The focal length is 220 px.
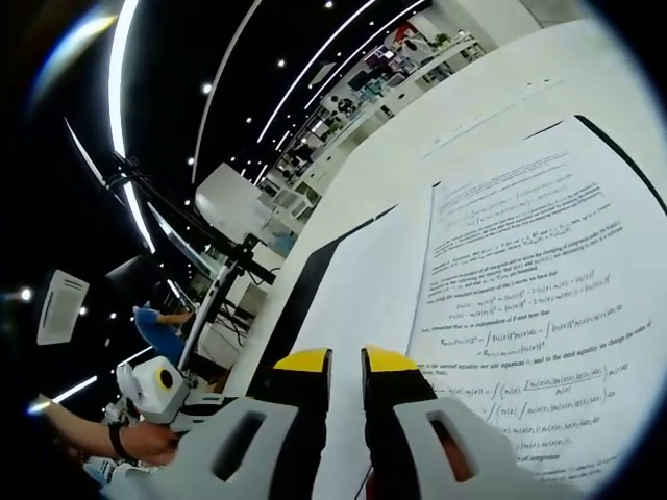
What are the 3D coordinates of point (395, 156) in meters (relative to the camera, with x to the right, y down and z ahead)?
(0.112, -0.206, 0.419)

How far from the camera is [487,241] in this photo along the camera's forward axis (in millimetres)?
122

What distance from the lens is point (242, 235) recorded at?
163.87 inches

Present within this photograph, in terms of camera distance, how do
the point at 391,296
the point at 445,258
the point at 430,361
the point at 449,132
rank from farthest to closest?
the point at 449,132 → the point at 391,296 → the point at 445,258 → the point at 430,361

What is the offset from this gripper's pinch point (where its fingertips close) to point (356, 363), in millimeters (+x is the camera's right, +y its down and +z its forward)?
(8, 21, 30)

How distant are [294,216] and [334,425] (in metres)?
3.40

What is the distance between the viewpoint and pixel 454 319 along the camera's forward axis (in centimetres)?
11.2

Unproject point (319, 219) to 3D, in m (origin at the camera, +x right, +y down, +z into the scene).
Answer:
(-0.060, -0.097, 0.588)

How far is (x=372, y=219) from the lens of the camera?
31.4 centimetres

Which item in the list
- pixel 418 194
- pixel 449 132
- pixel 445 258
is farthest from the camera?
pixel 449 132

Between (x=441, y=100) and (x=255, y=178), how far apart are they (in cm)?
533.3

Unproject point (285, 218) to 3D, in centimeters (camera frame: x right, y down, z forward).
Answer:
(-91.6, -59.9, 346.1)

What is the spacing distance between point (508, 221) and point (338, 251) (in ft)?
0.82

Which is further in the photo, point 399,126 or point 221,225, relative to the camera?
point 221,225

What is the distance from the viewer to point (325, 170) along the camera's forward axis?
2.54 metres

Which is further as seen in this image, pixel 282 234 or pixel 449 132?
pixel 282 234

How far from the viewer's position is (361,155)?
72.5 centimetres

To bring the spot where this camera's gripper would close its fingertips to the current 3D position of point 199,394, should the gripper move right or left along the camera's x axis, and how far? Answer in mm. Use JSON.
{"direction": "left", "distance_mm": 190}

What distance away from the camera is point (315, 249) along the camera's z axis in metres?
0.45

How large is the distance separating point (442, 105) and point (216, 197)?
4663 millimetres

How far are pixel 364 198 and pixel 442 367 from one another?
350 mm

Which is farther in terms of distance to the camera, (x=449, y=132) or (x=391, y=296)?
(x=449, y=132)

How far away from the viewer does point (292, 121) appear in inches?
190.10

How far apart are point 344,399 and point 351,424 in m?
0.02

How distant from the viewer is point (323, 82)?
454.9 cm

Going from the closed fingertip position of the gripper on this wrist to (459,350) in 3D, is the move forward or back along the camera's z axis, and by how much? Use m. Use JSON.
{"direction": "back", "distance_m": 0.028}

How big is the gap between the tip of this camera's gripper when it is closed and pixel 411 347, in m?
0.04
